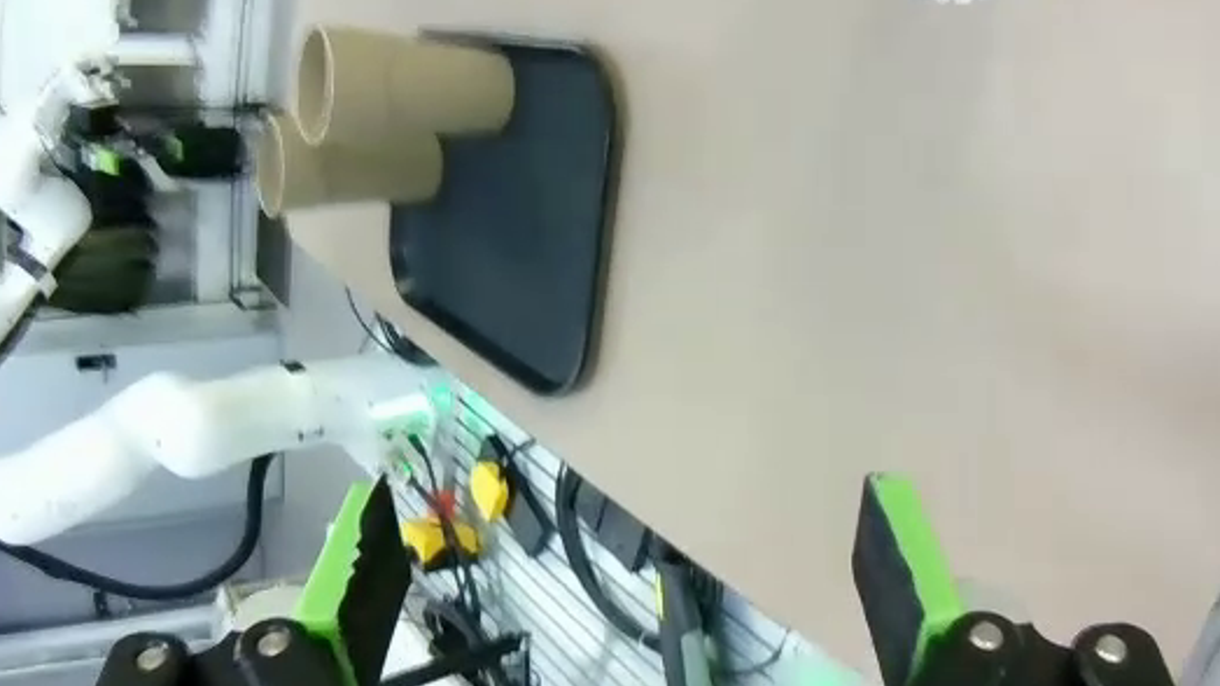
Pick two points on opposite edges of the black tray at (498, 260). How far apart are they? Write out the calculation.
True size: about 26.2 cm
Edges: (482, 355), (525, 40)
Size in the image = sqrt((525 - 482)^2 + (355 - 40)^2) = 318 px
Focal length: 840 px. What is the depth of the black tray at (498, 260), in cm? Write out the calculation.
Distance = focal length * true size / size in the image = 840 * 26.2 / 318 = 69.2 cm
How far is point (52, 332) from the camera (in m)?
3.535
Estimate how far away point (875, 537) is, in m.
0.124
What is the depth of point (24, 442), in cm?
342.5
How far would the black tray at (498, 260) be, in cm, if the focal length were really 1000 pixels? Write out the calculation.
Distance = focal length * true size / size in the image = 1000 * 26.2 / 318 = 82.4 cm
